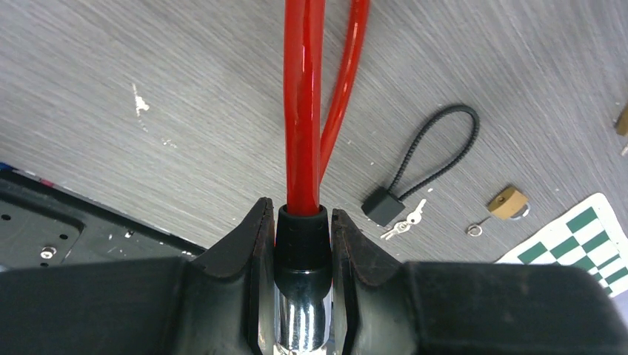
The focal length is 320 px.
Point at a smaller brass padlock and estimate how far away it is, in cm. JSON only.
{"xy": [509, 206], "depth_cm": 35.9}
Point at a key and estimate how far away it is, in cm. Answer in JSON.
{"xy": [402, 225], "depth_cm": 35.8}
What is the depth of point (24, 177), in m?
0.248
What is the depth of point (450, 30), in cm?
24.5
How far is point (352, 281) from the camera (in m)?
0.081
